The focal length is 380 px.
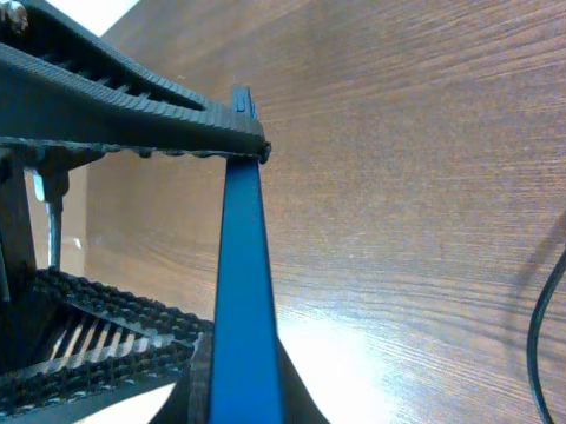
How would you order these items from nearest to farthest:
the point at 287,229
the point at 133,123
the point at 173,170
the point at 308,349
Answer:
the point at 133,123
the point at 308,349
the point at 287,229
the point at 173,170

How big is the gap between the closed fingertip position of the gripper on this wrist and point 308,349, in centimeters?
26.5

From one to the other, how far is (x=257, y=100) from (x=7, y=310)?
323 millimetres

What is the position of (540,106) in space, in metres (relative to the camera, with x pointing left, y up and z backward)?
(-0.145, 0.060, -0.229)

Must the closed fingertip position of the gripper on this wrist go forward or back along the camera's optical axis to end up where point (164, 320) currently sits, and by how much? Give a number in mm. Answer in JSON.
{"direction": "forward", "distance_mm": 37}

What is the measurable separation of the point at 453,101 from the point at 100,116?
248 mm

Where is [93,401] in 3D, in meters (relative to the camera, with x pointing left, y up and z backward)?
(0.054, -0.054, -0.103)

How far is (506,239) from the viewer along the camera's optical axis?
0.238 meters

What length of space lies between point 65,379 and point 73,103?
8.2cm

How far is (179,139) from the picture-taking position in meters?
0.078

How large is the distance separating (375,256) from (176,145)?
244 millimetres

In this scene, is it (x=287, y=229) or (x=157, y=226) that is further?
(x=157, y=226)

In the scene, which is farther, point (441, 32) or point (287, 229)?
point (287, 229)

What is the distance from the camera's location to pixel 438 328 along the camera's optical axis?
0.265m

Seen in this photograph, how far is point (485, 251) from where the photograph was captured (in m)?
0.246

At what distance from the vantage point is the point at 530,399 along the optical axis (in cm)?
22.8

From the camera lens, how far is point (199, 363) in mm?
74

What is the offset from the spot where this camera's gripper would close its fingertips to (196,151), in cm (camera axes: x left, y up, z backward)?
(1.0, 4.8, 1.3)

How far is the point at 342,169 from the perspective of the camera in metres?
0.323

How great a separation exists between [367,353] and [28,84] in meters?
0.294

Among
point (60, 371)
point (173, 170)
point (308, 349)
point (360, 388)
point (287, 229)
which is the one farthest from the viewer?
point (173, 170)

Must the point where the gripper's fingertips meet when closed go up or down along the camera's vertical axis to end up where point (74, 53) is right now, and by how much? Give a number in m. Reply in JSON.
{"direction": "up", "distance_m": 0.074}

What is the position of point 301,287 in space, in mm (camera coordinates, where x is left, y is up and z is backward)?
(-16, -69, -350)

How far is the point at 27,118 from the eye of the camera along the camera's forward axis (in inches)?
2.49

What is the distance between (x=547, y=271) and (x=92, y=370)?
233mm

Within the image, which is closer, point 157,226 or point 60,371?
point 60,371

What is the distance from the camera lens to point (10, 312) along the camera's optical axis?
12.3cm
